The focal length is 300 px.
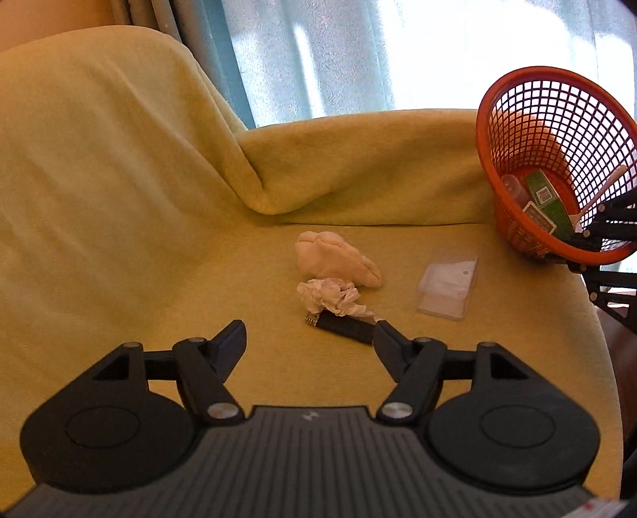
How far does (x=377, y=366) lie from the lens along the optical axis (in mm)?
253

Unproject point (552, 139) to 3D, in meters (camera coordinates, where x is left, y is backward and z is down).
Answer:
(-0.329, -0.287, -0.159)

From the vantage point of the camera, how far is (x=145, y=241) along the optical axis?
0.333 metres

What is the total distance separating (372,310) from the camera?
31.0 centimetres

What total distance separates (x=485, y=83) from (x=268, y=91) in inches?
16.91

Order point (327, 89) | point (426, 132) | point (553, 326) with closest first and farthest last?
1. point (553, 326)
2. point (426, 132)
3. point (327, 89)

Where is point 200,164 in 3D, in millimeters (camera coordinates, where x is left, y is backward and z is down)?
(165, -407, -133)

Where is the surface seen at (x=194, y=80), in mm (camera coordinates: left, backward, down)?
(177, -369, -263)

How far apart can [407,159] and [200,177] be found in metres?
0.301

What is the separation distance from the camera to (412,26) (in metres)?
0.416

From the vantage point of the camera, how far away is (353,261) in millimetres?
304

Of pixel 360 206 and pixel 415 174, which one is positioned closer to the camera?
pixel 415 174

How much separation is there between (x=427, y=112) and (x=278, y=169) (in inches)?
9.82

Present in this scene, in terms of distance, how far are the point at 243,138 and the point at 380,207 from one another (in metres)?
0.248

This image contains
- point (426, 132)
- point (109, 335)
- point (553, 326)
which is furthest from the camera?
point (426, 132)

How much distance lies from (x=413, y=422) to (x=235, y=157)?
1.517 ft

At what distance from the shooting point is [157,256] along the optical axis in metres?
0.353

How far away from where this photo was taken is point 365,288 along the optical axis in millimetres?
340

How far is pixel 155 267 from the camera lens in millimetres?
349

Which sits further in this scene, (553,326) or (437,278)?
(437,278)

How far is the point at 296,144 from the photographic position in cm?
43.4

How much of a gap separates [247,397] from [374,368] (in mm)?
120

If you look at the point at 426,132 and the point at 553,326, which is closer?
the point at 553,326
